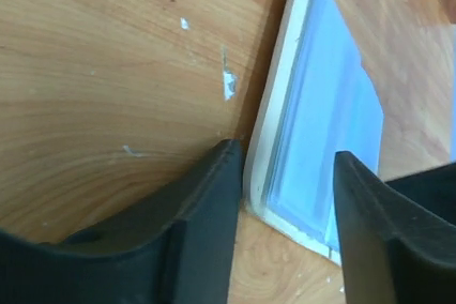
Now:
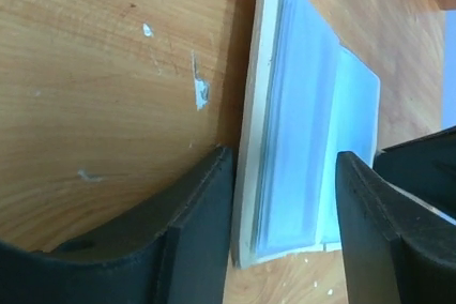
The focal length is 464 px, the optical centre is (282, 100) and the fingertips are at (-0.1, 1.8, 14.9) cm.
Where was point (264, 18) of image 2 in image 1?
[292, 17]
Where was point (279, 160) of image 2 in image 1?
[293, 152]
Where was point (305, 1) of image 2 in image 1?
[332, 2]
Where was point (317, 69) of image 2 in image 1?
[335, 70]
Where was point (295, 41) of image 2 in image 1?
[319, 42]
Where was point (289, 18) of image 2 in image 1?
[316, 18]
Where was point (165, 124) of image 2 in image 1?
[197, 110]
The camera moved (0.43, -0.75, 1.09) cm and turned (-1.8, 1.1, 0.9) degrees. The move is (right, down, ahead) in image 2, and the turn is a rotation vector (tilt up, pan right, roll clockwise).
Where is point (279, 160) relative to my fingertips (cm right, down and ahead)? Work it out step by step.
In image 1: (293, 152)
Lens distortion: small
Without the rotation = (293, 152) rotated by (1.8, -1.1, -0.9) degrees = (285, 137)
Disparity in y = 137 − 160 = -23 px
Pixels from centre = 137 − 100 = 37 px
Depth = (focal length × move down − pixels from centre × move ahead) ÷ disparity = (464 × (-0.75) − 37 × 1.09) ÷ (-23) = (-348 − 40.33) ÷ (-23) = -388.33 ÷ (-23) = 16.9 cm
Right of the camera = (x − centre x) × depth ÷ focal length = (279 − 282) × 16.9 ÷ 464 = -0.1 cm
Down from the camera = (y − centre y) × depth ÷ focal length = (160 − 100) × 16.9 ÷ 464 = 2.2 cm
From the fingertips = (right, down, depth) − fingertips = (-0.1, 2.2, 16.9) − (-0.1, 1.8, 14.9) = (0.0, 0.4, 2.0) cm
Would the fingertips close on that exact spot? maybe
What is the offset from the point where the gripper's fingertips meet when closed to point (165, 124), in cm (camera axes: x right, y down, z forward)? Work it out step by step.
In image 1: (197, 110)
Lens distortion: small
Without the rotation = (197, 110) rotated by (1.8, -1.1, -0.9) degrees = (188, 97)
Disparity in y = 97 − 124 = -27 px
Pixels from centre = 97 − 100 = -3 px
Depth = (focal length × move down − pixels from centre × move ahead) ÷ disparity = (464 × (-0.75) − (-3) × 1.09) ÷ (-27) = (-348 − (-3.27)) ÷ (-27) = -344.73 ÷ (-27) = 12.8 cm
Right of the camera = (x − centre x) × depth ÷ focal length = (165 − 282) × 12.8 ÷ 464 = -3.2 cm
Down from the camera = (y − centre y) × depth ÷ focal length = (124 − 100) × 12.8 ÷ 464 = 0.7 cm
From the fingertips = (right, down, depth) − fingertips = (-3.2, 0.7, 12.8) − (-0.1, 1.8, 14.9) = (-3.1, -1.1, -2.1) cm
Would the fingertips close on that exact spot? no
